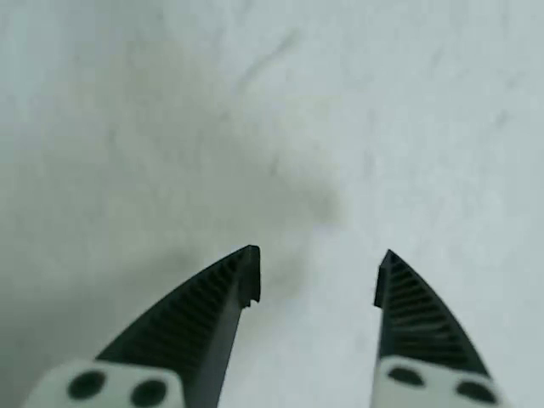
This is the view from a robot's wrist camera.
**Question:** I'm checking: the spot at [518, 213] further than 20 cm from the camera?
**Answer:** nope

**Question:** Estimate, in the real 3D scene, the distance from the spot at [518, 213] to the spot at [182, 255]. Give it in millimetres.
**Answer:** 136 mm

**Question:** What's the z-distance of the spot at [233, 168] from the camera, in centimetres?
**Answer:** 15.0 cm

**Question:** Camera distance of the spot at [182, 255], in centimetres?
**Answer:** 14.7 cm

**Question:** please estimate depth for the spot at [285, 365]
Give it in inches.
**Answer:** 5.8 in

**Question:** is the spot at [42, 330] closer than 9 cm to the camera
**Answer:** nope

